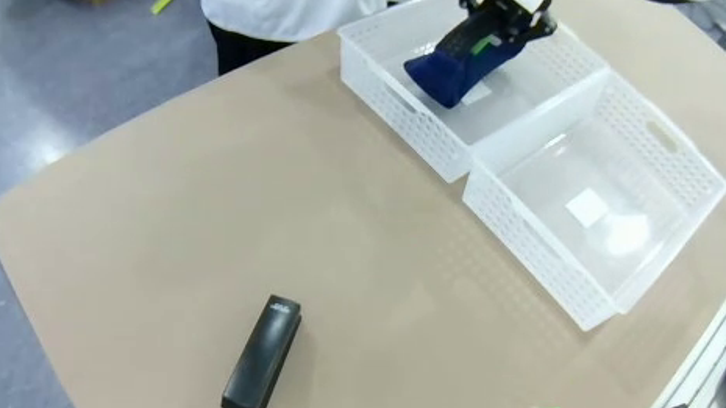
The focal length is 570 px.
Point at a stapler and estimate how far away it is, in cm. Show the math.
Position in the image: (261, 363)
Edges: (240, 358), (279, 373)
Size in pixels = √((279 − 240)² + (373 − 358)²) = 42 px
Actual size ≈ 3.4 cm
Distance = focal length × actual size / size in pixels = 570 × 3.4 / 42 = 46.1 cm
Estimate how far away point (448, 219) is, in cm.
58.1
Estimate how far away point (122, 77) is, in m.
1.893
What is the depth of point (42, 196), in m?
0.556
